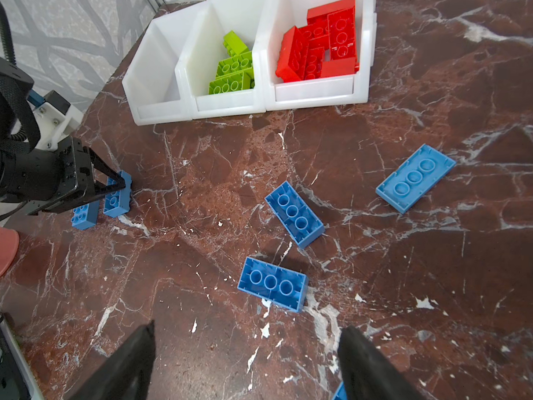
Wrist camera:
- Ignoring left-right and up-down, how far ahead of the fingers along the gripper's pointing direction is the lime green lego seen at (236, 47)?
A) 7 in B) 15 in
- B
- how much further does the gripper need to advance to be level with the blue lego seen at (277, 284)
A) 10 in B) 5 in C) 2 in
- B
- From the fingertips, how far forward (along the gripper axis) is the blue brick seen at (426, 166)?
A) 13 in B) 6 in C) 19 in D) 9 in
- B
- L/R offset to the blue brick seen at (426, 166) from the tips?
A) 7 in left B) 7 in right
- B
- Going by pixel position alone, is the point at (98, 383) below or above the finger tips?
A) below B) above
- A
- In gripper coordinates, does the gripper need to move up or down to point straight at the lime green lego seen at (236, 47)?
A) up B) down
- A
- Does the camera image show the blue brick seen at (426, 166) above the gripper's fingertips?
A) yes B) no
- A
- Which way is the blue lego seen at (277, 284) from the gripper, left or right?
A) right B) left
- A
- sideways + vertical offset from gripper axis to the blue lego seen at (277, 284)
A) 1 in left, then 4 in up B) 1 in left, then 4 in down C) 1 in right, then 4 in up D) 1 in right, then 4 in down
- D
